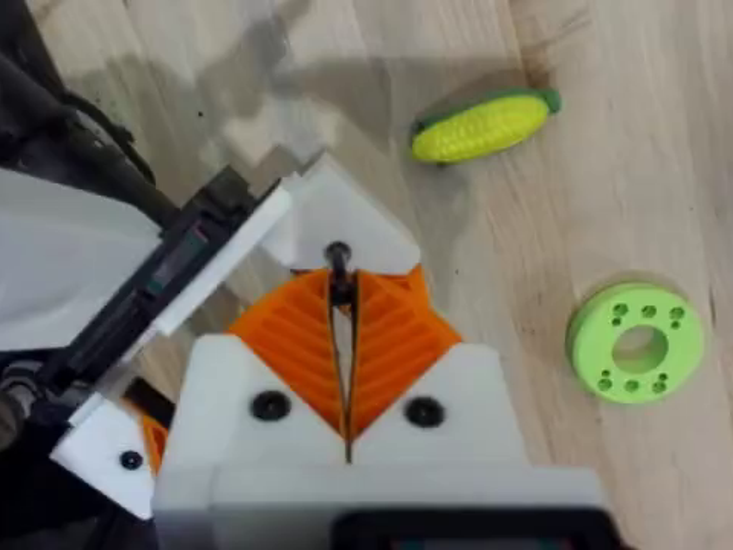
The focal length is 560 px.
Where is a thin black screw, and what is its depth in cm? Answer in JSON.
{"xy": [338, 255], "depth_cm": 20.5}
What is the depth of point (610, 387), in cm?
40.1
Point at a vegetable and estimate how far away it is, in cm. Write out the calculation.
Location: (483, 126)
Opposite edges: (411, 153), (559, 99)
Apparent size = √((559 - 411)² + (153 - 99)²) = 158 px
Physical size ≈ 9.4 cm
Depth = focal length × physical size / apparent size = 560 × 9.4 / 158 = 33.3 cm
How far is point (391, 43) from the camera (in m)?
0.36
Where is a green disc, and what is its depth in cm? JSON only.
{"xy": [634, 339], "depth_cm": 40.8}
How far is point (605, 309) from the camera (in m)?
0.39
